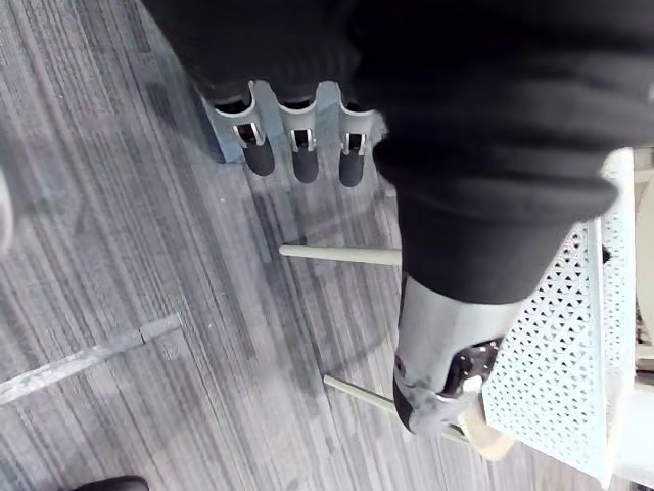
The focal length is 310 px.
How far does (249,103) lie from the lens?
12.6 cm

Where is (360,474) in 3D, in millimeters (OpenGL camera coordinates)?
(69, -602, -844)

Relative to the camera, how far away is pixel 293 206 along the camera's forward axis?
27.55 inches

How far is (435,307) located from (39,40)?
643 mm

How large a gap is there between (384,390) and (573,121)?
96.2 centimetres

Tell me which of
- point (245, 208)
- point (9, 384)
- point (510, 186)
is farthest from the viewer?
point (245, 208)

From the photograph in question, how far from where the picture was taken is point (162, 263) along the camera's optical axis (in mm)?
530

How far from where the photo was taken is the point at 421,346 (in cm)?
7.6

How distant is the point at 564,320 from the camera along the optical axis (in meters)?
0.303

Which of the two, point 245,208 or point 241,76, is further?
point 245,208

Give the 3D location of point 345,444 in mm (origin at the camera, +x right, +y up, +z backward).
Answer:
(29, -500, -811)

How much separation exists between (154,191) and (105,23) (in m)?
0.260

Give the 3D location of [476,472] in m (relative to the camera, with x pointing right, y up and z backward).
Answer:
(0.579, -0.886, -1.252)

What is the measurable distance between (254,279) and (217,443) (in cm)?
31.9

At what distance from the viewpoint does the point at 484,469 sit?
4.238 ft

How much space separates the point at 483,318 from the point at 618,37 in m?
0.049

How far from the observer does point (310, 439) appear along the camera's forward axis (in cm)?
73.7

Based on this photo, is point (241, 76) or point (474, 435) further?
point (474, 435)

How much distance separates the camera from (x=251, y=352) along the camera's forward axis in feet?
2.091

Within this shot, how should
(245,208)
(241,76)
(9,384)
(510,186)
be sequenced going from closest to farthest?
1. (510,186)
2. (241,76)
3. (9,384)
4. (245,208)

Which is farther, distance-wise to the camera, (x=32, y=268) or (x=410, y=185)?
(x=32, y=268)

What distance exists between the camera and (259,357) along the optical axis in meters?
0.648

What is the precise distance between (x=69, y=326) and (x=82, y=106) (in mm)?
327
